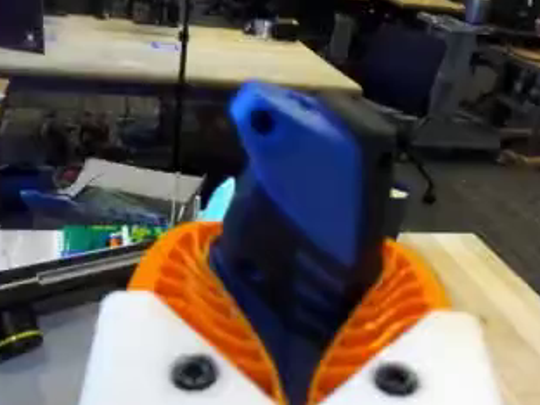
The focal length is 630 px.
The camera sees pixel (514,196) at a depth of 3.79 metres.
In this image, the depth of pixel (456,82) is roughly 4.53 metres.
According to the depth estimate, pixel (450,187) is 3.77 metres from the camera.
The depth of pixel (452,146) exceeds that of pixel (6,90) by 2.48 metres.
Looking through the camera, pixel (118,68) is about 2.09 metres away.
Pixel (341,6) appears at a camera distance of 4.97 metres.
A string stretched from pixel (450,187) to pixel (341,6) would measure 1.96 metres.
